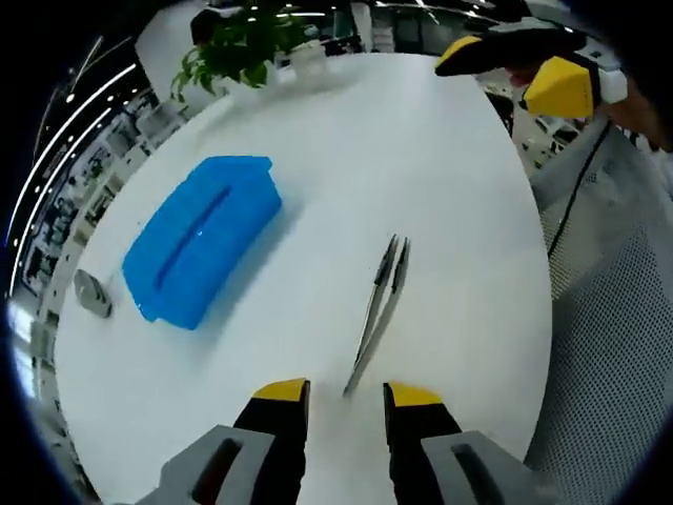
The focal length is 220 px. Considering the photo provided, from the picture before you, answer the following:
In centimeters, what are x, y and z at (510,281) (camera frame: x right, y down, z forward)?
(12.9, 0.6, 14.1)

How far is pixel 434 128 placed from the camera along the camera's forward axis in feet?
0.826

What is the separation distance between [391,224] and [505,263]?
10.3cm

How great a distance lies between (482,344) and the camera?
0.125m

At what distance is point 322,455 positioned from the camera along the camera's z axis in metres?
0.105

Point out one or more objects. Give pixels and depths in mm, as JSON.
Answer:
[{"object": "tweezers", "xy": [382, 276], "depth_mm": 154}, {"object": "table", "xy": [463, 189], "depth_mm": 190}]

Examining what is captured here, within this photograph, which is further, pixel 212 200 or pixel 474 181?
pixel 212 200

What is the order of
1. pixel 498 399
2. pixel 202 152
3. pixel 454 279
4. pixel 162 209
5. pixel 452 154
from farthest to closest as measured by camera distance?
1. pixel 202 152
2. pixel 452 154
3. pixel 162 209
4. pixel 454 279
5. pixel 498 399

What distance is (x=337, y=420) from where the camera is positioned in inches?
4.58

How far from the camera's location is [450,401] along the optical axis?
0.112 meters

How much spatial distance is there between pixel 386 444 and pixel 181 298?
0.175 m

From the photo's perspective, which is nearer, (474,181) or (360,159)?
(474,181)

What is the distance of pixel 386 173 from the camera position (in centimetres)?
21.0

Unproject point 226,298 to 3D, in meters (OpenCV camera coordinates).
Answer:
(-0.102, 0.021, 0.166)

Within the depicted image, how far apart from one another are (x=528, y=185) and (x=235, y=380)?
0.358 metres

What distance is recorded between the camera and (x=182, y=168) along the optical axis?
32.1cm

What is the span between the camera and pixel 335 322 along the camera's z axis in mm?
147

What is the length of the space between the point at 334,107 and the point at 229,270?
1.127ft
